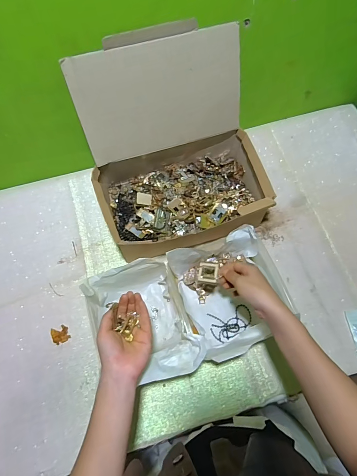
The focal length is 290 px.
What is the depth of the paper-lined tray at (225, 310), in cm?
55.2
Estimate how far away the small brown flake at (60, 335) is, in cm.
56.8
